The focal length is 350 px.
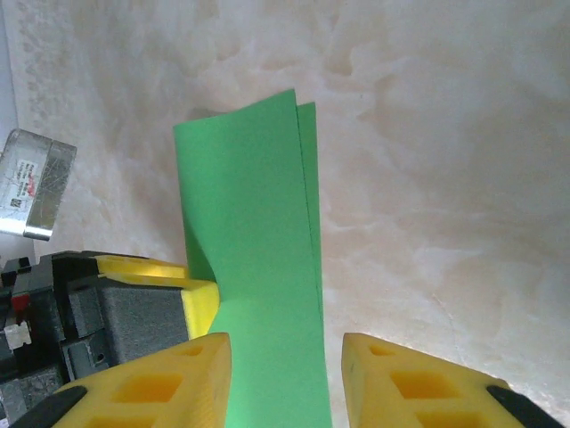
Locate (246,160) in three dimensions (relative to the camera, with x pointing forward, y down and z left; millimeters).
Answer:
(183, -30, 20)

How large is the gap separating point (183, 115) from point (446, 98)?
157mm

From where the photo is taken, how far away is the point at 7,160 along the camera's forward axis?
139 millimetres

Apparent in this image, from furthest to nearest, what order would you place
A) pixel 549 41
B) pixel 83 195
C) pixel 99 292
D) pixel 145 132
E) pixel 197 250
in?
pixel 83 195
pixel 145 132
pixel 197 250
pixel 99 292
pixel 549 41

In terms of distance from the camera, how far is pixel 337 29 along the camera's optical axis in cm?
13.8

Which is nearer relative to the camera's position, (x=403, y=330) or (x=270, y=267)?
(x=403, y=330)

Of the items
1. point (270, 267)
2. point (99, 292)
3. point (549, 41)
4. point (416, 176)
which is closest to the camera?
point (549, 41)

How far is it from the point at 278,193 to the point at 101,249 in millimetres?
252

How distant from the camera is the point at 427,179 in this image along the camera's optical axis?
0.122m

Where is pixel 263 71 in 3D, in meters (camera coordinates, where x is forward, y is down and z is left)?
(0.168, -0.070, 0.011)

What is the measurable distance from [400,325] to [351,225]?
4.4 cm

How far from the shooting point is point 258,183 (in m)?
0.179

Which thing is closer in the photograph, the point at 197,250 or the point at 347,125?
the point at 347,125

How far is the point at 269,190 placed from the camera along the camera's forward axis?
0.575ft

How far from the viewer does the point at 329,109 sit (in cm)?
14.5

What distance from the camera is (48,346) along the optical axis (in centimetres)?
14.1

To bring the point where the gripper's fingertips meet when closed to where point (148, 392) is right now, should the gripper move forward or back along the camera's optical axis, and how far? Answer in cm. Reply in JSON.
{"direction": "back", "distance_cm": 2.2}

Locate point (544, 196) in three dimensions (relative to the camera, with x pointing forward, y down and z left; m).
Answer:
(0.100, -0.006, -0.075)

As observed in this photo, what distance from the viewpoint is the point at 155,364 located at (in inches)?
2.83

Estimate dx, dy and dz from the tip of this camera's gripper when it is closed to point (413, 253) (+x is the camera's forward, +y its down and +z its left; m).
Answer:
(0.035, -0.022, -0.047)

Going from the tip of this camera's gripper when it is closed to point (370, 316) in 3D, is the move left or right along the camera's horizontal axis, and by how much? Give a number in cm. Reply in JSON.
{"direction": "right", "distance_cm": 3.5}

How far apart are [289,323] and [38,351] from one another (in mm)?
108

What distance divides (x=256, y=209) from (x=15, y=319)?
111 millimetres

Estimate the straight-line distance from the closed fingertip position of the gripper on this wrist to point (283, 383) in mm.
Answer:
106

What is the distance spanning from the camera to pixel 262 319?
0.191 meters

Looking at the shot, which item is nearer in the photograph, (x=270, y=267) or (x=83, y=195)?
(x=270, y=267)

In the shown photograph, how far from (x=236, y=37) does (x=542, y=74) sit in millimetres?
136
